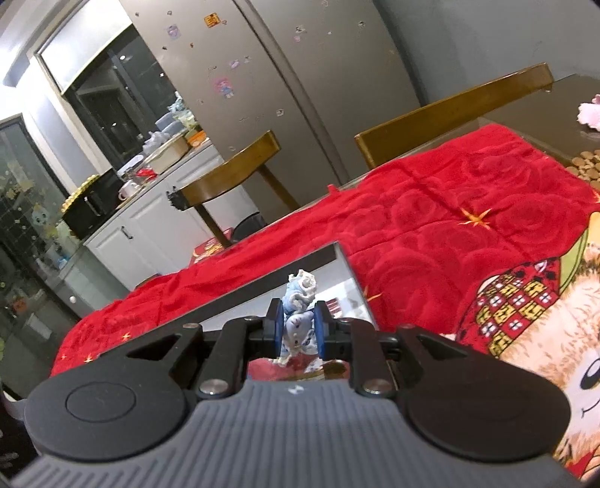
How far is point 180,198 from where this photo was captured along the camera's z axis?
95.0 centimetres

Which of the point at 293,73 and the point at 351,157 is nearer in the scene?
the point at 293,73

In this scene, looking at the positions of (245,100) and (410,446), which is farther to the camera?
(245,100)

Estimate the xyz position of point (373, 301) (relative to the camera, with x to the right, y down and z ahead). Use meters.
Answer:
(0.055, 0.045, 0.194)

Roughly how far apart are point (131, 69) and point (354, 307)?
2220 mm

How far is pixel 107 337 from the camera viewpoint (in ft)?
1.223

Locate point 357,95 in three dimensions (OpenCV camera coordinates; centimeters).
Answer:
(25.7, -60.8, 106.6)

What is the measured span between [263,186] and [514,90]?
106.1 cm

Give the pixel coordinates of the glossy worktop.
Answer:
(555,101)

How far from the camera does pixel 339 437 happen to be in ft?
0.134

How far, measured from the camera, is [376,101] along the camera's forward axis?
1.084 meters

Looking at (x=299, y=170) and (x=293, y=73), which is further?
(x=299, y=170)

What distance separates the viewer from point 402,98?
1081 mm

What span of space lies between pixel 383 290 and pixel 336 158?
1101 mm

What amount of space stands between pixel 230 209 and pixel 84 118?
4.990 feet

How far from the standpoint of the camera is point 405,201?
0.259m

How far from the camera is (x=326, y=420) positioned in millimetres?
46

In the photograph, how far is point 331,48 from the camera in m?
0.951
